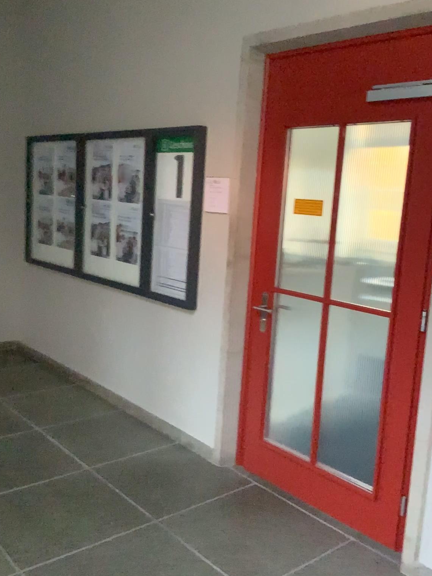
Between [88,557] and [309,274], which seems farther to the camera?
[309,274]

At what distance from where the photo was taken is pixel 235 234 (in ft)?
11.2

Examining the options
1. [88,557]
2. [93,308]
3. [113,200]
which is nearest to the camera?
[88,557]

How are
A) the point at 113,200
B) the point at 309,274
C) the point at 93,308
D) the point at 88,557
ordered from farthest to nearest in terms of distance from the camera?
the point at 93,308
the point at 113,200
the point at 309,274
the point at 88,557

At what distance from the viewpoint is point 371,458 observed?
2.93 metres

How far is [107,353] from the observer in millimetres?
4573

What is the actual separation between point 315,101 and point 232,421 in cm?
186

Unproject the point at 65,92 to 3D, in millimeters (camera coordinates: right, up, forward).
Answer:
(-1225, 1591, 4895)

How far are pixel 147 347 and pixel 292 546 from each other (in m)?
1.78

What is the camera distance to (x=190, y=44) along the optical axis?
12.0 feet

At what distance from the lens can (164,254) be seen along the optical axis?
3959mm

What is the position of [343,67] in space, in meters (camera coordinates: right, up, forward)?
(0.62, 1.08, 2.93)

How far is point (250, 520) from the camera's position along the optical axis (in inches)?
119

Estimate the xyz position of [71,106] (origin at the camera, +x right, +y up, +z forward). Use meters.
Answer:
(-1.16, 1.45, 4.82)

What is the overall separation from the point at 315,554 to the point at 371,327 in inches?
45.1

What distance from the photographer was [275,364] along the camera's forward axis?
357 centimetres

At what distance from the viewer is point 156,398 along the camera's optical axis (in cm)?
415

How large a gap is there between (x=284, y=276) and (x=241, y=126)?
1.21 meters

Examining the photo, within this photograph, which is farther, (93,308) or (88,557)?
(93,308)

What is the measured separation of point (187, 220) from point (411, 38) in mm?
1661

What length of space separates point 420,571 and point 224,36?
115 inches

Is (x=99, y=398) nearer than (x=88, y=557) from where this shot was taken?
No

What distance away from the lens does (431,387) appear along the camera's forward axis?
2.54 metres
